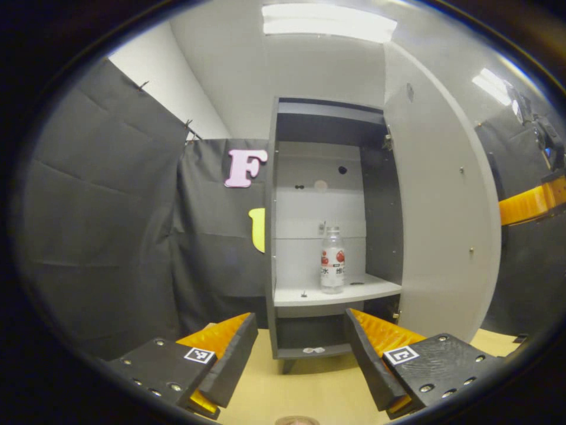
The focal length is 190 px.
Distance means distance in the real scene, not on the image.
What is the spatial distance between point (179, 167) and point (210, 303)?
3.344 feet

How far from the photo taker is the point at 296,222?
741 mm

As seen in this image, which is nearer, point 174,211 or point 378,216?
point 378,216

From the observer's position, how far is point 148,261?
789mm

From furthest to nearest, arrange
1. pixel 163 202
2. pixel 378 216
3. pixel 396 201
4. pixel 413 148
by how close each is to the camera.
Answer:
pixel 163 202
pixel 378 216
pixel 396 201
pixel 413 148

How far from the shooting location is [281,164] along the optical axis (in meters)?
0.782

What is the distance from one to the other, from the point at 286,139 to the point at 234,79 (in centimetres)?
222.0

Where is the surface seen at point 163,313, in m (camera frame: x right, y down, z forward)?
(-0.674, 0.618, 0.741)

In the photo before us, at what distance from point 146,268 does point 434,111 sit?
4.326 ft

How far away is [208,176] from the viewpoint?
125.6 centimetres

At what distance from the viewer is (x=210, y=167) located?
1286 millimetres

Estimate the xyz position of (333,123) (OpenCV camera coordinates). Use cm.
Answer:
(17.2, -35.6, 57.3)

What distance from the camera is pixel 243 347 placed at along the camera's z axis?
0.096 metres

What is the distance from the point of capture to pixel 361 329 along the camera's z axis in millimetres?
96

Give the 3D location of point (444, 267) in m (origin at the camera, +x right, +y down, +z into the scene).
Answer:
(0.335, 0.131, 0.271)

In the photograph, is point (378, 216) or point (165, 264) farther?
point (165, 264)

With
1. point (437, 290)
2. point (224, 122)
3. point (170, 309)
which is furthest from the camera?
point (224, 122)

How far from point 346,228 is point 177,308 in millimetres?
1098

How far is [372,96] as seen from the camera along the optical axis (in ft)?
6.668

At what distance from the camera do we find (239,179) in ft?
4.323

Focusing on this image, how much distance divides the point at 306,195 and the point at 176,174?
3.113 feet

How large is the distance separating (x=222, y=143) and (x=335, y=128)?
1.091 meters

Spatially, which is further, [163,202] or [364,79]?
[364,79]
